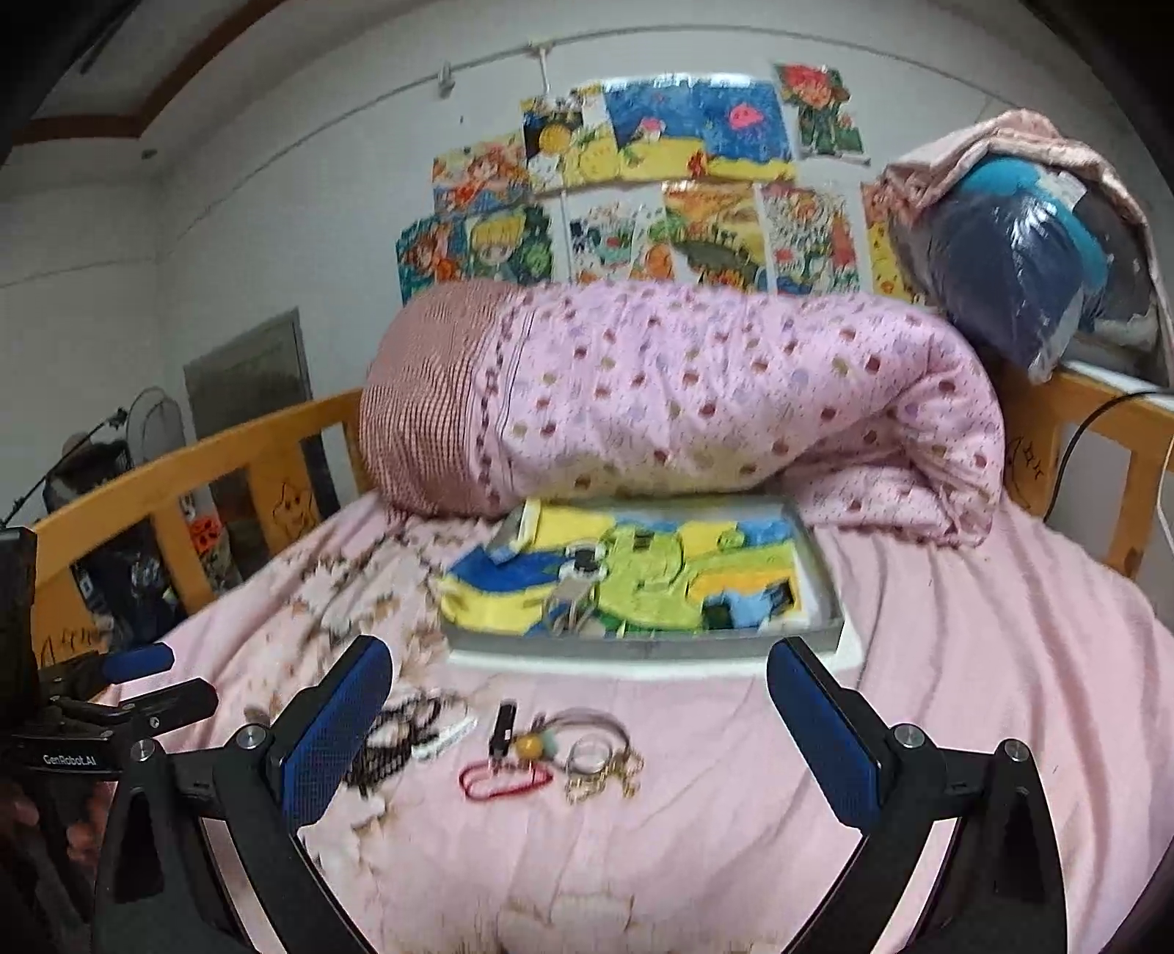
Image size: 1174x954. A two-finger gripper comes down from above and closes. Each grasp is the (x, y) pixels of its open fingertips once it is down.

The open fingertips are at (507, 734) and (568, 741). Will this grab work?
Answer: Yes

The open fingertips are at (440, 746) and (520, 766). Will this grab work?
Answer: No

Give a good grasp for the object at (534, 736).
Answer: [[514, 733], [564, 746]]

